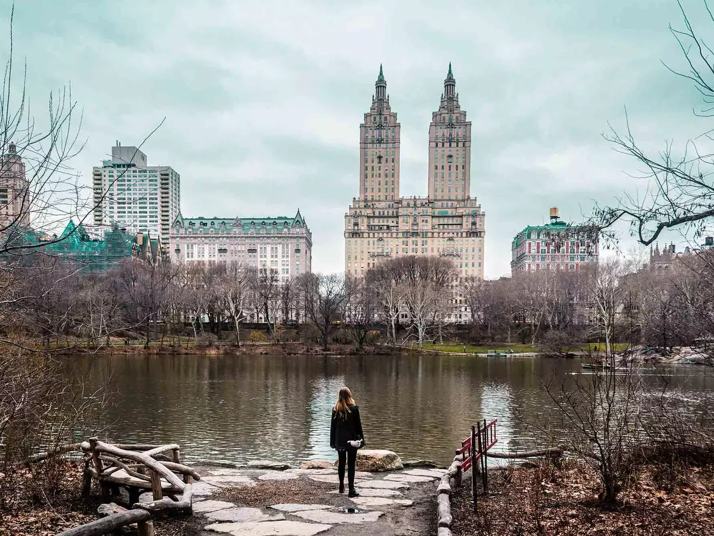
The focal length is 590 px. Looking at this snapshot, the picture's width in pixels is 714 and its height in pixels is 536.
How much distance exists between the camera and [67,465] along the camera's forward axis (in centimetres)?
1017

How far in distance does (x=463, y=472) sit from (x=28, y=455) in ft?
24.4

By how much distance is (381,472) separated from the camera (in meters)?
11.5

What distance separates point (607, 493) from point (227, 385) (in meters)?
24.1

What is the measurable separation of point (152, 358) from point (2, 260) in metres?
39.2

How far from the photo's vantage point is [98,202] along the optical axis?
5316 mm

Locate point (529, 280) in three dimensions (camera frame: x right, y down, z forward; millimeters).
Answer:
(21619, 1556, 75048)

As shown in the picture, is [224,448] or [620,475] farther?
[224,448]

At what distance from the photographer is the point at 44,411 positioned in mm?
10954

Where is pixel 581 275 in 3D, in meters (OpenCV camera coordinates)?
(27.10, 0.95, 72.49)

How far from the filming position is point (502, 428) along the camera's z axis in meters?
19.3

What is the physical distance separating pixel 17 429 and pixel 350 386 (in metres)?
21.0

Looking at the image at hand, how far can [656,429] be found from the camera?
1264 cm

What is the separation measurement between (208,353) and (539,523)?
4730cm

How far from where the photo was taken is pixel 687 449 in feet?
34.3

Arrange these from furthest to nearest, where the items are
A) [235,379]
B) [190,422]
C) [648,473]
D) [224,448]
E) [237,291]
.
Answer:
[237,291] → [235,379] → [190,422] → [224,448] → [648,473]

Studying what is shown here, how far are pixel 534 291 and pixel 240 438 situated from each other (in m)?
57.5

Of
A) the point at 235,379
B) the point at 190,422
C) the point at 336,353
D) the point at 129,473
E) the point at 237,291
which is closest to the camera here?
the point at 129,473

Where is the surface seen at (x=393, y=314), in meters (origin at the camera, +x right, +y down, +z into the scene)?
(3.71, 4.74, 61.23)

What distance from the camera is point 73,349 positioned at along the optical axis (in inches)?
278

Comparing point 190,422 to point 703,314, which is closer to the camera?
point 703,314

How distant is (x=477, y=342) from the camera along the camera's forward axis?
65.3 m

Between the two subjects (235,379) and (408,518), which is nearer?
(408,518)
